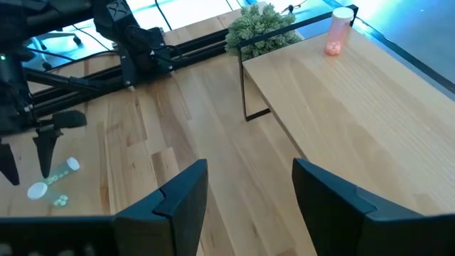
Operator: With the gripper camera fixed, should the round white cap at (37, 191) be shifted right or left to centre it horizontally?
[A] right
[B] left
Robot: [A]
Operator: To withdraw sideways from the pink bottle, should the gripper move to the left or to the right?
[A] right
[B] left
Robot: [B]
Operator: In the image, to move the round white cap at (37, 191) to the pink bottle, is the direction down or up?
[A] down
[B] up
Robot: [B]
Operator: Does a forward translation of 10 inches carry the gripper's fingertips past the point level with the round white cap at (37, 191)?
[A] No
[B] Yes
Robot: [B]
